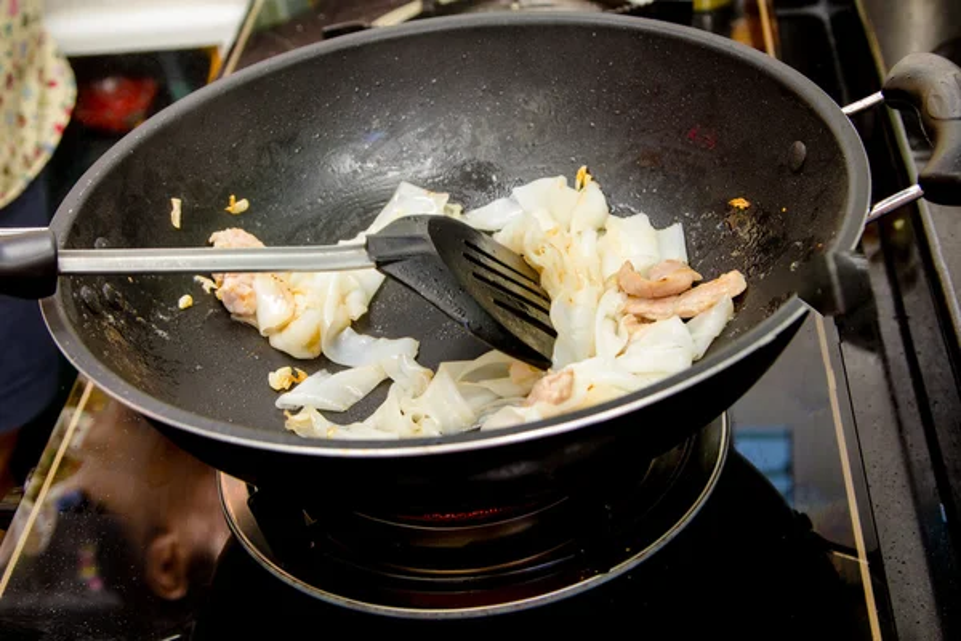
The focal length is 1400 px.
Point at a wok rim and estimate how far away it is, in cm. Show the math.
Pixel: (502, 435)
Edges: (53, 332), (867, 165)
Size in pixels = √((867 − 53)² + (332 − 165)²) = 831 px
Real size ≈ 29.4 cm
Depth = focal length × real size / size in pixels = 1400 × 29.4 / 831 = 49.5 cm
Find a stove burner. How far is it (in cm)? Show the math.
Pixel: (479, 542)
Edges: (263, 566), (695, 513)
Size in pixels = √((695 − 263)² + (566 − 513)²) = 435 px
Real size ≈ 17.6 cm
Depth = focal length × real size / size in pixels = 1400 × 17.6 / 435 = 56.6 cm
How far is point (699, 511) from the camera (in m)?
0.577
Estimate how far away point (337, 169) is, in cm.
72.4
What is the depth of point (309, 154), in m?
0.717
